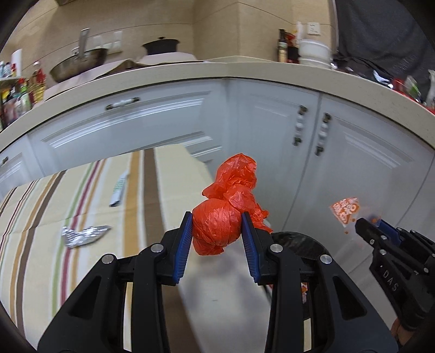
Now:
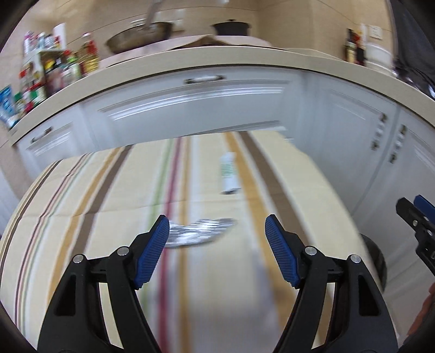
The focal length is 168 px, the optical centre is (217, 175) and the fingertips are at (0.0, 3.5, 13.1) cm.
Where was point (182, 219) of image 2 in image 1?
[80, 228]
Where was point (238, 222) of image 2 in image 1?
[113, 228]
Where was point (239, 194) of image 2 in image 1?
[122, 205]
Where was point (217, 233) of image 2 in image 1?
[94, 236]
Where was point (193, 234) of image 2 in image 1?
[80, 237]
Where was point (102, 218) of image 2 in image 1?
[38, 231]
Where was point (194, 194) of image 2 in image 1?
[92, 208]
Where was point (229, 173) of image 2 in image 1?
[117, 189]
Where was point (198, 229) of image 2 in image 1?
[84, 233]
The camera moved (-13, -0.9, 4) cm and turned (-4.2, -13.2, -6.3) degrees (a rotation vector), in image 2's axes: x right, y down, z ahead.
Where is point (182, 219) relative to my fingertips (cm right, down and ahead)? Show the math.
Same point in image 1: (80, 228)
Lens distortion: too large to triangulate
Depth: about 20.2 cm
Right of the camera: about -4.5 cm
Down from the camera: about 5.5 cm
From the fingertips = (right, down, depth) - fingertips = (-4.5, 5.5, 20.2) - (0.0, 3.5, 13.1) = (-4.5, 2.0, 7.1) cm
Between the fingers? no
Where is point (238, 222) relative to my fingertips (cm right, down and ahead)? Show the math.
Same point in image 1: (113, 228)
Lens distortion: too large to triangulate
Depth: about 19.3 cm
Right of the camera = (x - centre x) * depth / focal length = (238 - 217) * 19.3 / 168 = 2.4 cm
Down from the camera = (y - centre y) * depth / focal length = (222 - 175) * 19.3 / 168 = 5.4 cm
From the fingertips = (right, down, depth) - fingertips = (2.4, 5.4, 19.3) - (0.0, 3.5, 13.1) = (2.4, 1.9, 6.2) cm
Between the fingers? no
